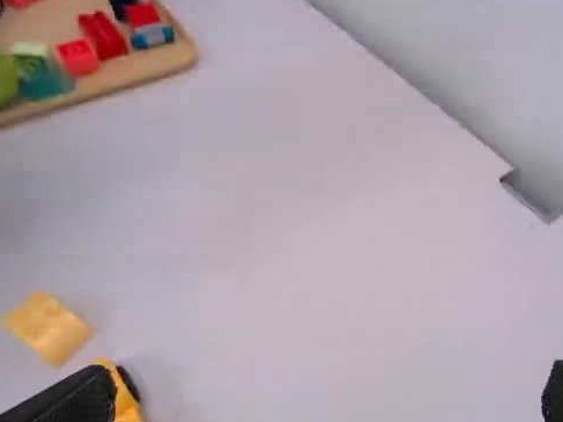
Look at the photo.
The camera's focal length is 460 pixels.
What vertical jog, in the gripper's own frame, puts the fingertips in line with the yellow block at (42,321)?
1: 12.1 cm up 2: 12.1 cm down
2
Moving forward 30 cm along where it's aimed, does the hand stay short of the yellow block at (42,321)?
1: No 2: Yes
1
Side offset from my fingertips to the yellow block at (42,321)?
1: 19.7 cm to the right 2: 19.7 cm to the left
2
